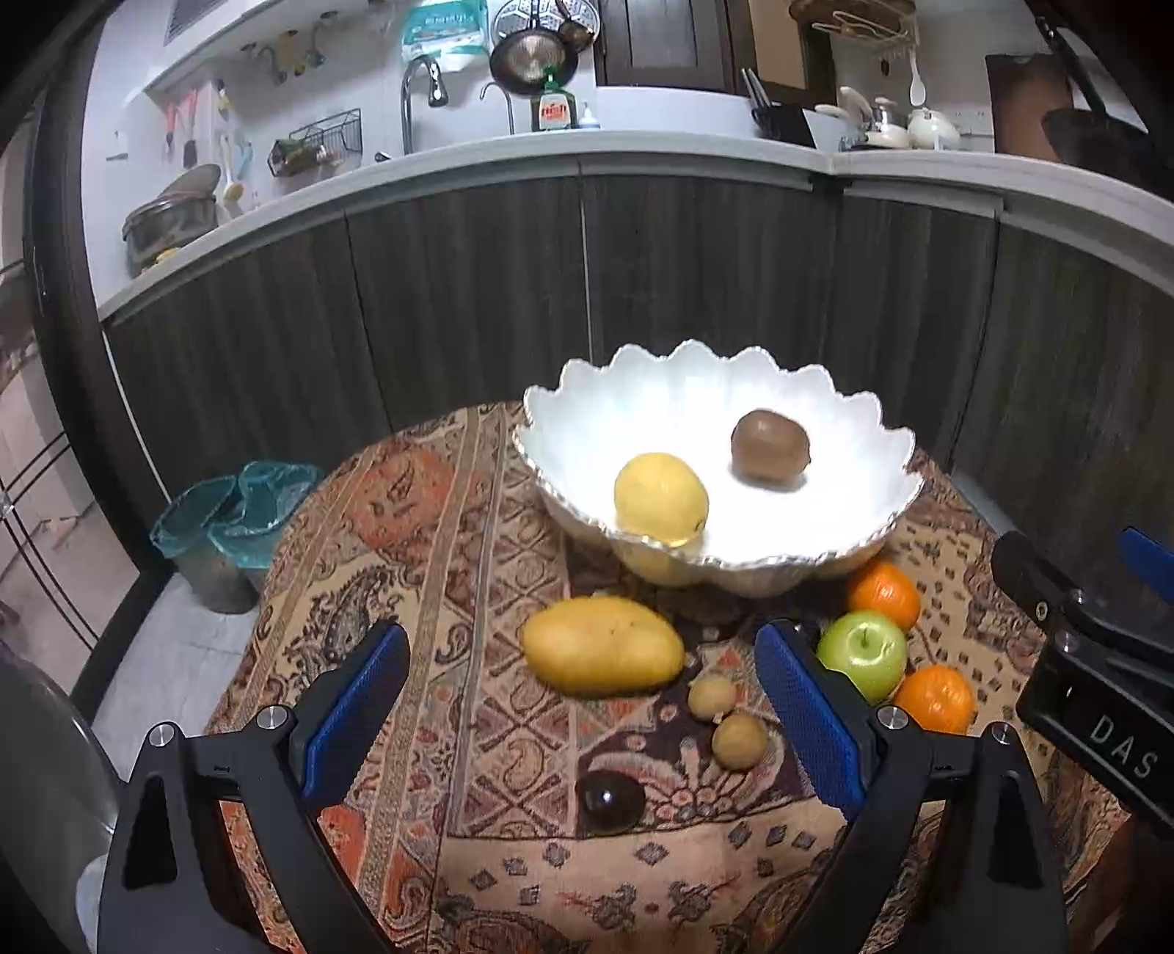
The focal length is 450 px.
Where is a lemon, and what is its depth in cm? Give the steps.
Location: (662, 501)
Opposite edges: (615, 483), (707, 512)
Size in the image = √((707 - 615)² + (512 - 483)²) = 96 px
Physical size ≈ 5.7 cm
Distance from the camera = focal length · physical size / size in the image = 450 · 5.7 / 96 = 26.7 cm
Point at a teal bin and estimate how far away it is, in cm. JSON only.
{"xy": [275, 488], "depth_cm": 85.4}
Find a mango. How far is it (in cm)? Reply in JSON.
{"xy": [585, 643], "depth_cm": 19.7}
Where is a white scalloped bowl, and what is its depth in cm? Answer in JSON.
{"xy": [764, 538], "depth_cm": 28.3}
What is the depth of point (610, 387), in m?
0.391
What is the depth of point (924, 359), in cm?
45.4
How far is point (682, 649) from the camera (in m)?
0.208
